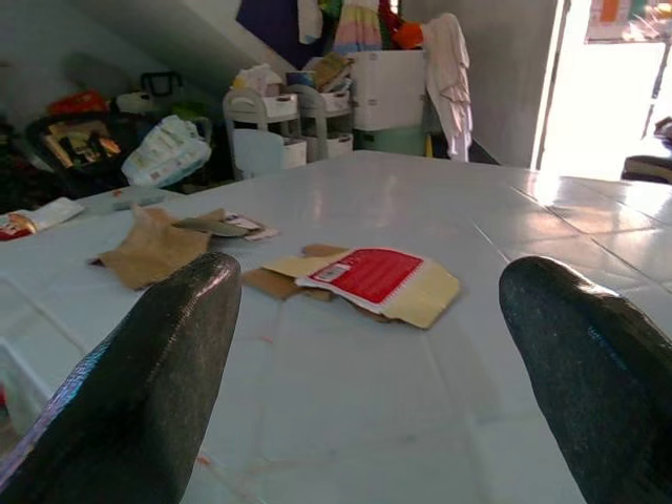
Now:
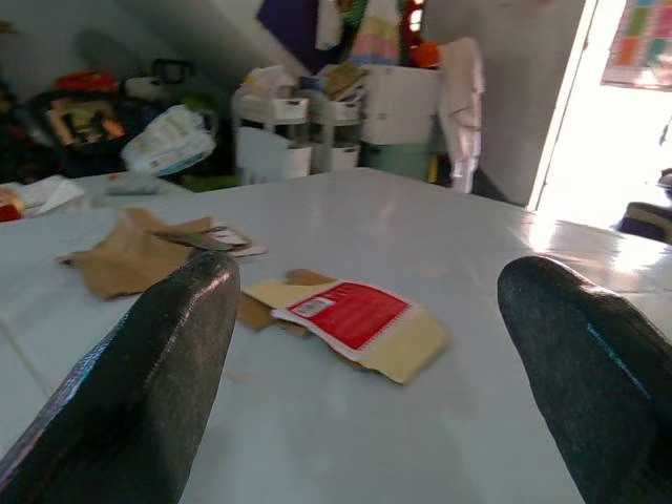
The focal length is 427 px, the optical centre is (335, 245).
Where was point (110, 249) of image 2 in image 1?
[134, 245]
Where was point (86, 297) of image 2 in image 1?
[120, 289]
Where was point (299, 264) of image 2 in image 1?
[313, 240]
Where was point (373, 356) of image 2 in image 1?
[395, 307]
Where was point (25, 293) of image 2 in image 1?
[63, 292]
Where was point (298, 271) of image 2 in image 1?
[313, 246]
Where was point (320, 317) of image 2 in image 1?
[341, 280]
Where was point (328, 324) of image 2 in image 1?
[349, 285]
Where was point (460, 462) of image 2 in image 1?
[487, 384]
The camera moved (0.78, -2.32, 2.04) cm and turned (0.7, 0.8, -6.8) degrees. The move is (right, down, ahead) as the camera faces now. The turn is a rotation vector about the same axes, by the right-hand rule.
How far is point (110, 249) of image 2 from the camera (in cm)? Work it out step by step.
In image 1: (134, 245)
Lens distortion: small
Corrected for the turn = (134, 245) rotated by (-0.7, -0.8, 6.8) degrees = (128, 226)
Disparity in y = 226 - 249 = -23 px
Pixels from centre = 226 - 245 = -19 px
Depth = (focal length · move down - pixels from centre · move ahead) / disparity = (427 · (-2.32) - (-19) · 2.04) / (-23) = (-990.64 - (-38.76)) / (-23) = -951.88 / (-23) = 41.4 cm
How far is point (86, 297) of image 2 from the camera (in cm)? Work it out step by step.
In image 1: (120, 289)
Lens distortion: small
Corrected for the turn = (120, 289) rotated by (-0.7, -0.8, 6.8) degrees = (108, 268)
Disparity in y = 268 - 297 = -29 px
Pixels from centre = 268 - 245 = 23 px
Depth = (focal length · move down - pixels from centre · move ahead) / disparity = (427 · (-2.32) - 23 · 2.04) / (-29) = (-990.64 - 46.92) / (-29) = -1037.56 / (-29) = 35.8 cm
